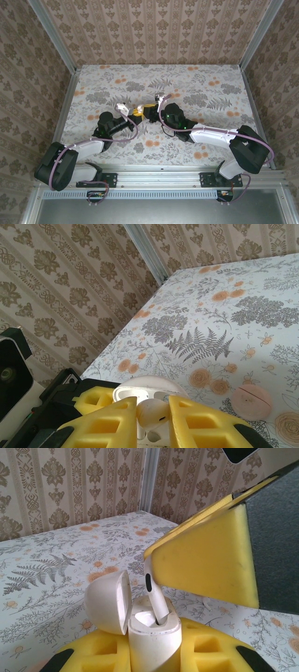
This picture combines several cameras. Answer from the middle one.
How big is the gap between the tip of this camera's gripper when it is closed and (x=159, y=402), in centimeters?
0.8

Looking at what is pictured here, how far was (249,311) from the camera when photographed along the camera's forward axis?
38.0 centimetres

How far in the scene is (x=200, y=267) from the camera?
0.64 meters

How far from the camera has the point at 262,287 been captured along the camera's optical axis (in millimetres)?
407

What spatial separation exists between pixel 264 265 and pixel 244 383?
34.0 centimetres

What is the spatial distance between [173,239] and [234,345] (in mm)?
459

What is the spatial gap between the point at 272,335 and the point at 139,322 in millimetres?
377

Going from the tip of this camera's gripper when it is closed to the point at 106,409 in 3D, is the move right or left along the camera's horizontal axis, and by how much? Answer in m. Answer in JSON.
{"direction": "left", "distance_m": 0.020}

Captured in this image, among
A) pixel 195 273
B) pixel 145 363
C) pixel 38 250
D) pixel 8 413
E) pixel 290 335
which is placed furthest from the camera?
pixel 195 273

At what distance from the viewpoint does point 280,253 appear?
0.46 m

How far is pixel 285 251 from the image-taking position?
0.44 meters

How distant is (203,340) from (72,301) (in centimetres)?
43.5

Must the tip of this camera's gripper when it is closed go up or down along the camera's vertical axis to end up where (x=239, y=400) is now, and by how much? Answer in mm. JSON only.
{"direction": "down", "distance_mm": 54}

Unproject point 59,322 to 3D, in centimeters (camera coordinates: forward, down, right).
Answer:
(57.5, -4.0, -29.1)

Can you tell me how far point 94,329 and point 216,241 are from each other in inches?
19.17

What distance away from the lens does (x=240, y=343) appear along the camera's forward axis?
0.34m

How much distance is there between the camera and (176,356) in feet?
1.32

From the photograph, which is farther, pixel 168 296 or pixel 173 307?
pixel 168 296

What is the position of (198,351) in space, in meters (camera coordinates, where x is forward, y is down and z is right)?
(0.378, 0.033, 0.099)

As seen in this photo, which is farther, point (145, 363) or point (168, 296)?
point (168, 296)

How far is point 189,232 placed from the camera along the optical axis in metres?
0.57

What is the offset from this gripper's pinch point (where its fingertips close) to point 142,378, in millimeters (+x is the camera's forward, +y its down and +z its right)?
(19, -10, -6)

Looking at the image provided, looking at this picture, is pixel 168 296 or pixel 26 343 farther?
pixel 168 296

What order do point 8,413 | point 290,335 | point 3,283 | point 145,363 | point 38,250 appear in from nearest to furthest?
point 8,413, point 290,335, point 145,363, point 3,283, point 38,250

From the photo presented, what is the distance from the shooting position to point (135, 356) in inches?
18.96

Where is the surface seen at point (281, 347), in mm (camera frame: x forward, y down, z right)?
(291, 18, 212)

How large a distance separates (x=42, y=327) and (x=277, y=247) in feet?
2.23
